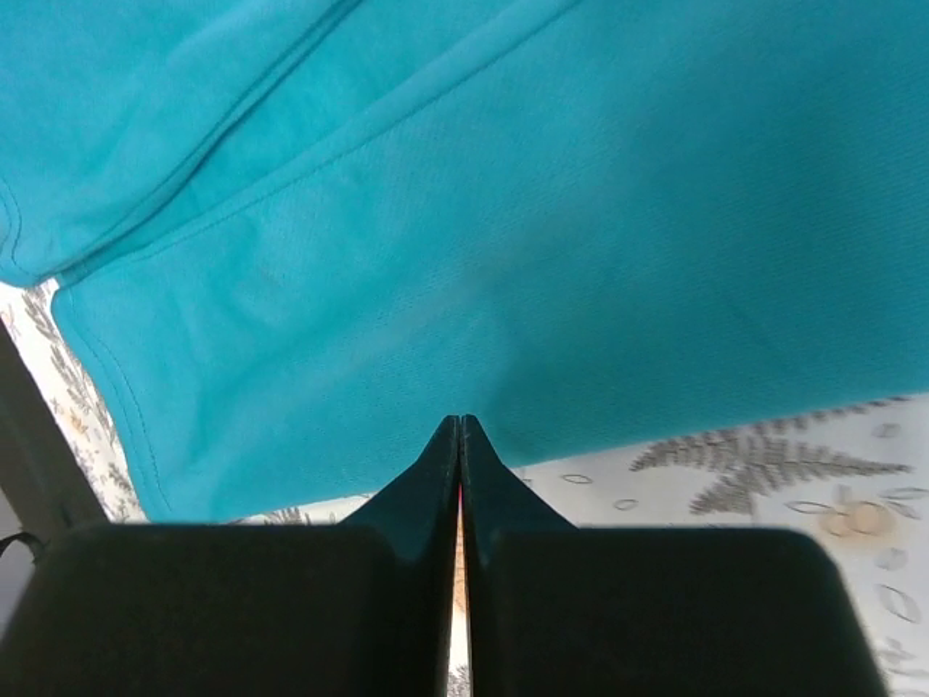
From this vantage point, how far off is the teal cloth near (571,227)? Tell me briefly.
The distance from the camera to the teal cloth near (571,227) is 13.1 centimeters.

